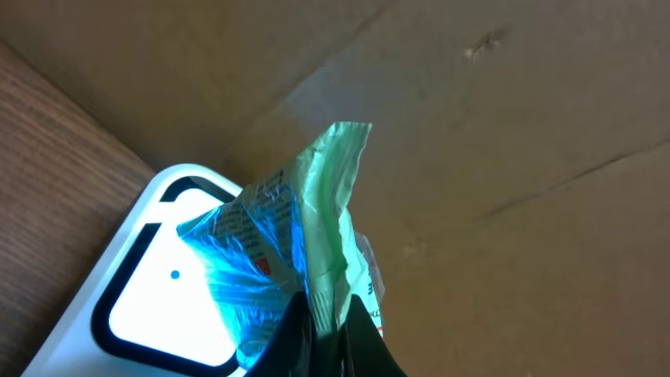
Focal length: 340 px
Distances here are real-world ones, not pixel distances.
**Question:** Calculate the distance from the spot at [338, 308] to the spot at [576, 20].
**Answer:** approx. 16.9 centimeters

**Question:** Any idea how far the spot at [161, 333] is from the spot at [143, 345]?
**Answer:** approx. 0.8 centimeters

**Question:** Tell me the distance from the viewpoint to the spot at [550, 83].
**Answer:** approx. 17.0 centimeters

